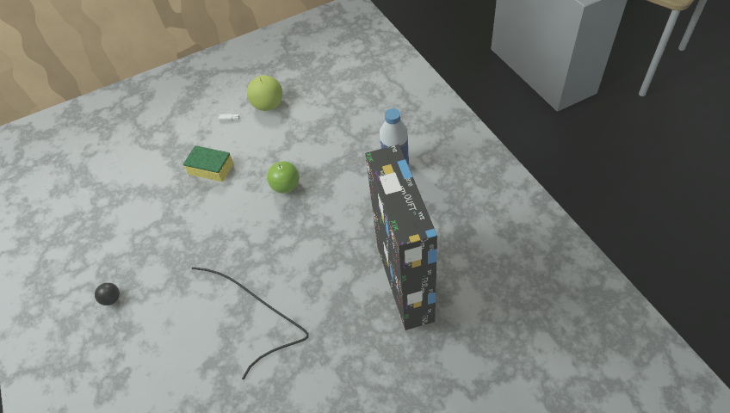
> what's the real distance the box seen at 404,236 to the ball seen at 107,293
(1) 404 millimetres
(2) 271 millimetres
(3) 602 millimetres
(4) 182 millimetres
3
> How far is the box seen at 404,236 from me, looking through this camera?
(1) 1697 millimetres
(2) 771 millimetres
2
> Is the point at 276,190 more than 3000 millimetres from where the picture was taken?
(1) No
(2) Yes
1
> What's the distance between the point at 25,376 and the sponge seen at 208,163?
(1) 784 millimetres
(2) 516 millimetres
2
